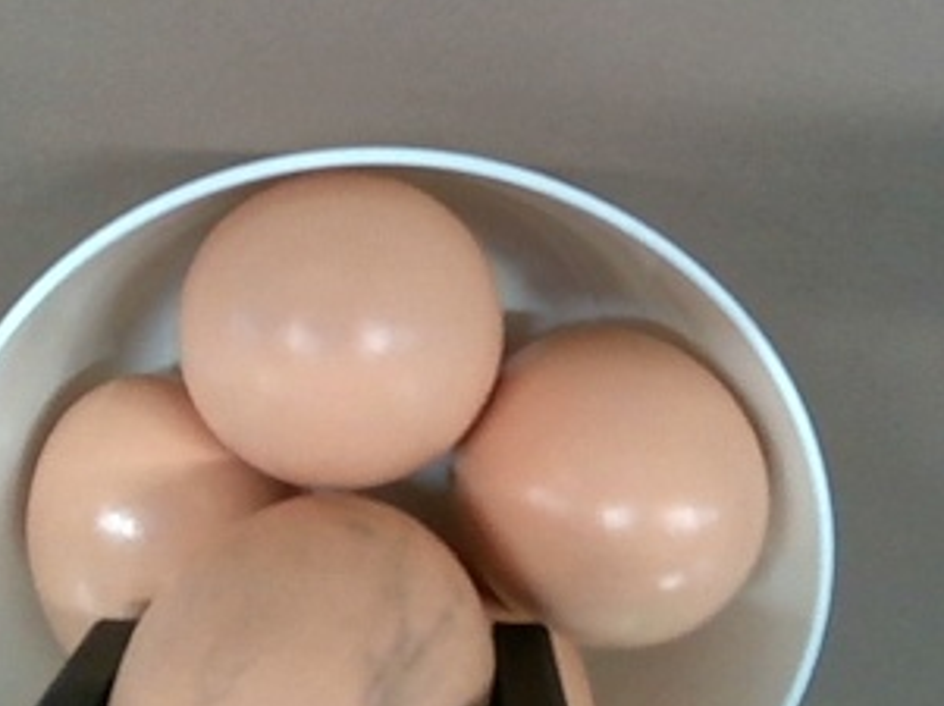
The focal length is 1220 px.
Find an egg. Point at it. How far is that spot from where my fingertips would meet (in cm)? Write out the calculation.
Where the fingertips would meet: pixel (322, 688), depth ≈ 16.4 cm
Egg: pixel (343, 321), depth ≈ 13.9 cm
Forward = object depth − fingertip depth = 13.9 − 16.4 = -2.5 cm
Right of the fingertips ≈ 0.4 cm
Down from the fingertips ≈ -5.1 cm
Distance = √(forward² + right² + down²) = √((-2.5)² + 0.4² + (-5.1)²) = 5.7 cm
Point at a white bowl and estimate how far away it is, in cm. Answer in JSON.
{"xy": [704, 698], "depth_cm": 17.2}
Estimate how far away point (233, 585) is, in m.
0.13
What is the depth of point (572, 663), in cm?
16.5
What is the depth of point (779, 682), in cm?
16.3
